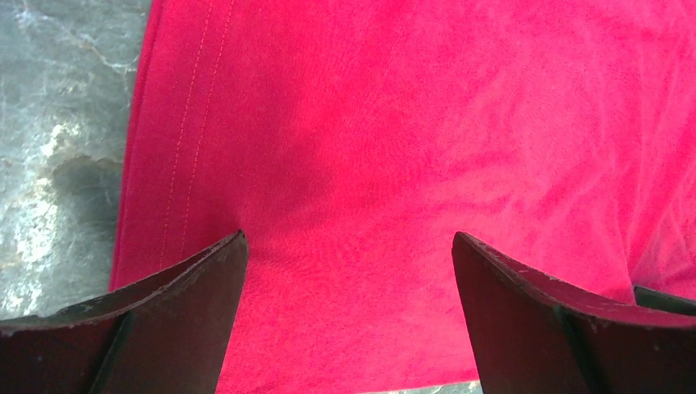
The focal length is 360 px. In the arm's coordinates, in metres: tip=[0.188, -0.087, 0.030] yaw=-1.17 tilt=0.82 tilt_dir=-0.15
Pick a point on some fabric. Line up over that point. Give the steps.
Fabric: pixel (359, 127)
Where the gripper would land: (325, 228)
Error right in the picture ≈ 0.018 m
Error up in the picture ≈ 0.047 m
Picture right, in the arm's axes = (cos(yaw), sin(yaw)) = (cos(-1.17), sin(-1.17)) = (0.390, -0.921)
Picture up, in the arm's axes = (-sin(yaw), cos(yaw)) = (0.921, 0.390)
Move = error right × picture right + error up × picture up = 0.018 × (0.390, -0.921) + 0.047 × (0.921, 0.390) = (0.050, 0.002) m
Goal = tip + move = (0.188, -0.087) + (0.050, 0.002) = (0.238, -0.085) m
Distance to move = √(0.050² + 0.002²) = 0.050 m
Already lined up (within 0.02 m)? 0.050 ≥ 0.02, so no
